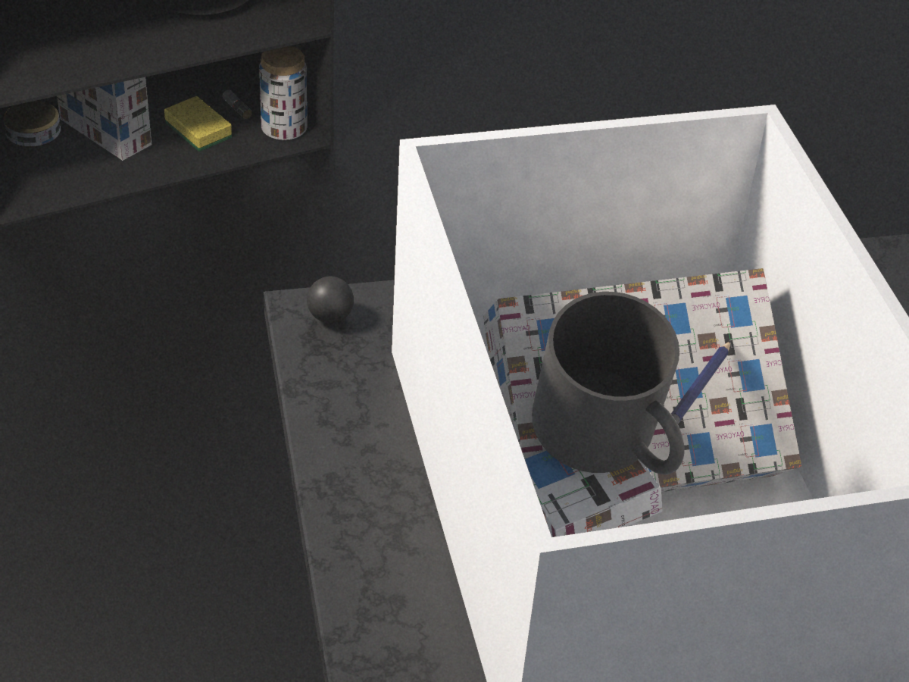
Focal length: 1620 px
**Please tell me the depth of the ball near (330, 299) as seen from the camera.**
1.352 m

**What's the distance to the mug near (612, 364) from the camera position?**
1.179 m

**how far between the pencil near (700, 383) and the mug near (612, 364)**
0.066 m

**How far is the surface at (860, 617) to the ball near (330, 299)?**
0.520 m

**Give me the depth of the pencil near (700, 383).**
1.179 m

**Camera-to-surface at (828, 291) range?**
1.189 m

